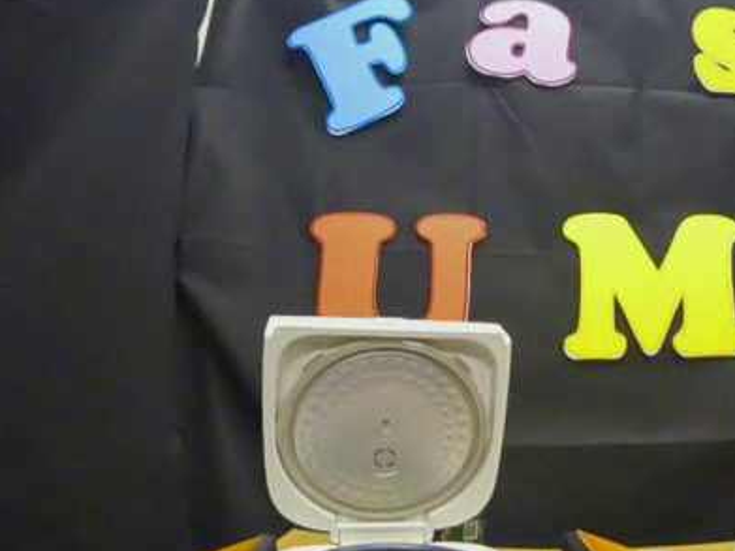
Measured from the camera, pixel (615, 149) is 1007 mm away.
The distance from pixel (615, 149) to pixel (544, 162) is 137 mm.
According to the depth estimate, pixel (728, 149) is 946 mm from the camera.
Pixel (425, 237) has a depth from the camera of 1059 mm.
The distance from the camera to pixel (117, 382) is 974 mm.
